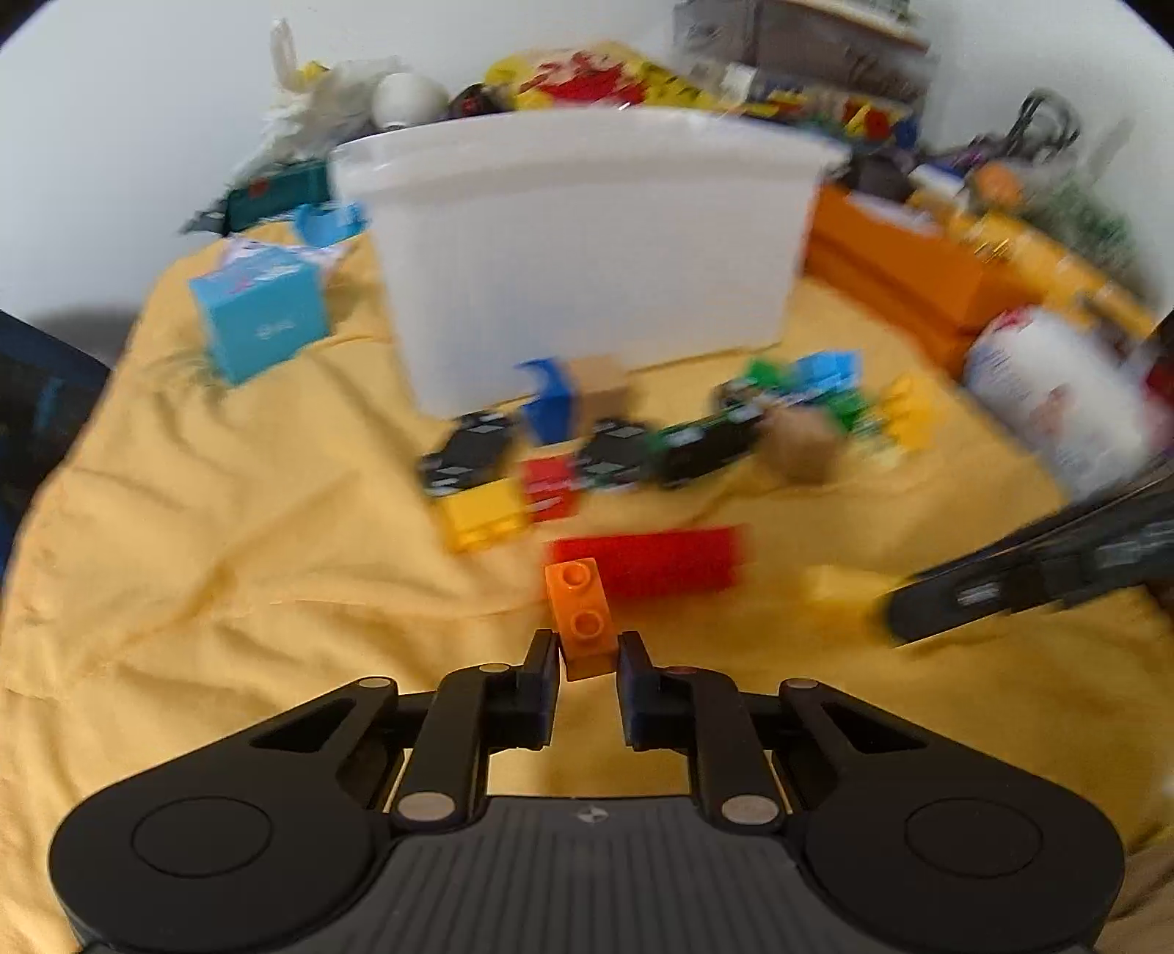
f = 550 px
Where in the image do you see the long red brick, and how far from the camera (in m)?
(654, 562), 0.19 metres

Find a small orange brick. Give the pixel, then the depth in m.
(580, 610), 0.14 metres

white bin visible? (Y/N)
Y

